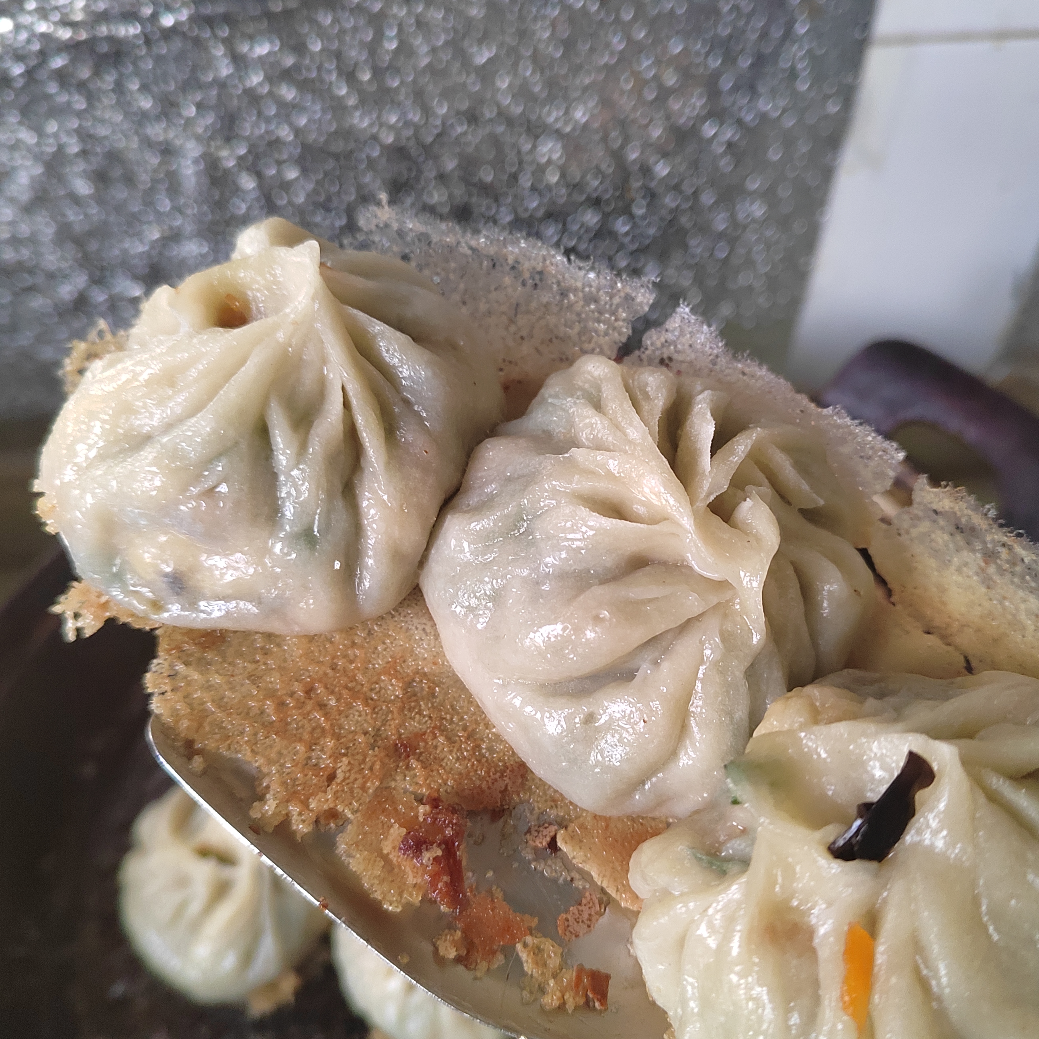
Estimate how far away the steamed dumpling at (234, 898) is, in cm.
31.4
